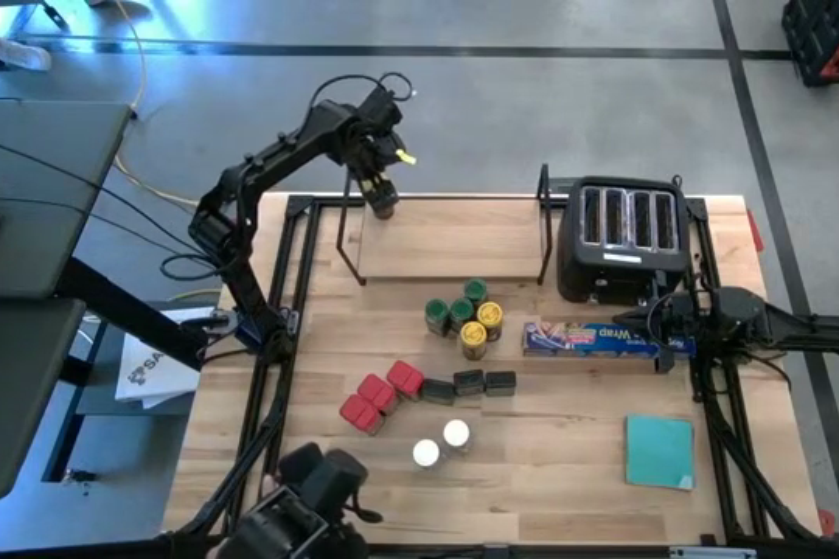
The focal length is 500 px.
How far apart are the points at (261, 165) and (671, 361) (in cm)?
71.1
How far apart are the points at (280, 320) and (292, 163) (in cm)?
32.5
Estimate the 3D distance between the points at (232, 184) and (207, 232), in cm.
7.9
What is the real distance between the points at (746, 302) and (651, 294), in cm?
18.0
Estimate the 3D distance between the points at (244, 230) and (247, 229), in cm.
0.5
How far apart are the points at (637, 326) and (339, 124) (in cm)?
60.2
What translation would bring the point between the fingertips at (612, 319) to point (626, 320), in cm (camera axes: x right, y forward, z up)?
2.2, -1.2, -0.2
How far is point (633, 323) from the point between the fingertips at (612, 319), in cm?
3.6
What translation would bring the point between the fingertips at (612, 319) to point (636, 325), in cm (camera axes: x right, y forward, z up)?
3.6, -2.0, -0.9
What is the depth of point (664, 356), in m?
0.83
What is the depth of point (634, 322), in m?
0.88
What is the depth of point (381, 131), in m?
0.87
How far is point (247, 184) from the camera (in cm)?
69.4
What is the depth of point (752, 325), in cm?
83.5
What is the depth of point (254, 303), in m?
0.86
